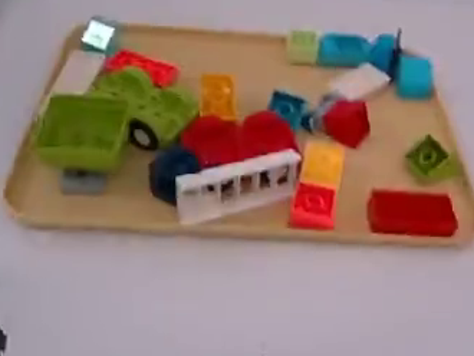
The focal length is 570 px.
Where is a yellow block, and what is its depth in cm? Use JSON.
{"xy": [322, 161], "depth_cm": 46.4}
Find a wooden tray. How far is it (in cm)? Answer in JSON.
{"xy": [253, 58], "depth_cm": 60.0}
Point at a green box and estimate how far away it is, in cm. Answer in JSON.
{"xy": [81, 135], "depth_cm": 45.6}
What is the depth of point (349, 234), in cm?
43.2
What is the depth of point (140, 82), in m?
0.507
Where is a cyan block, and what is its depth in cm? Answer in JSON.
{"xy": [415, 71], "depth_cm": 57.2}
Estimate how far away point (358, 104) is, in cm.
51.6
